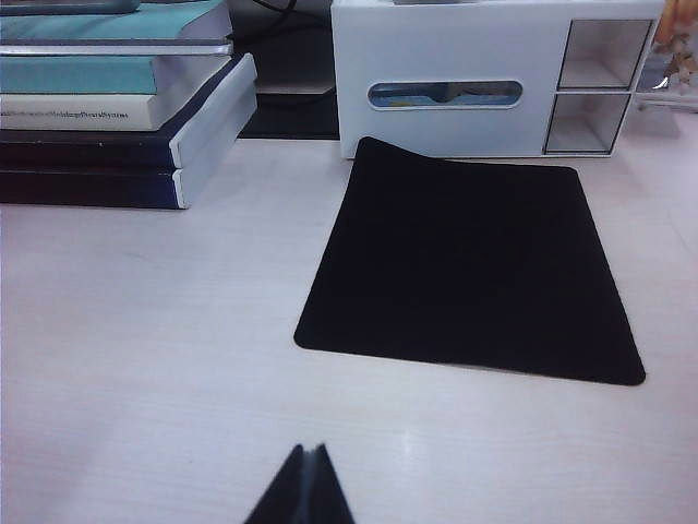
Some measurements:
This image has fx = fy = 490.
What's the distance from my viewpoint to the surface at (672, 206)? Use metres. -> 0.366 metres
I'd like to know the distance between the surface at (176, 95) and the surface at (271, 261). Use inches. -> 6.9 inches
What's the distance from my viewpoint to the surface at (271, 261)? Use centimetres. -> 32.9 centimetres
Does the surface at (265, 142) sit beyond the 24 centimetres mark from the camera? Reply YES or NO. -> YES
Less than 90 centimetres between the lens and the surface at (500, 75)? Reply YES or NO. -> YES
